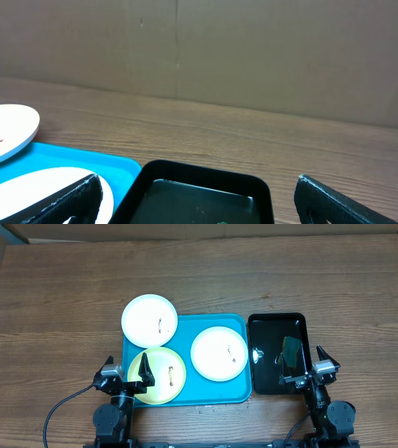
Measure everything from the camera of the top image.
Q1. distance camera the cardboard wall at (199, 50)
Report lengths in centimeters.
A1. 56.8

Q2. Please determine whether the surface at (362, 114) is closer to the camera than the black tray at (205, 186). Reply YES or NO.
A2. NO

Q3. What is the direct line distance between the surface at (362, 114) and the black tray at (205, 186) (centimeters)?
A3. 52.4

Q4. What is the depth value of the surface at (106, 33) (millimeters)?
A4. 596

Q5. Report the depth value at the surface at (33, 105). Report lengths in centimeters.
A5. 55.2

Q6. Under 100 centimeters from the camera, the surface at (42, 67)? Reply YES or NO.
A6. YES

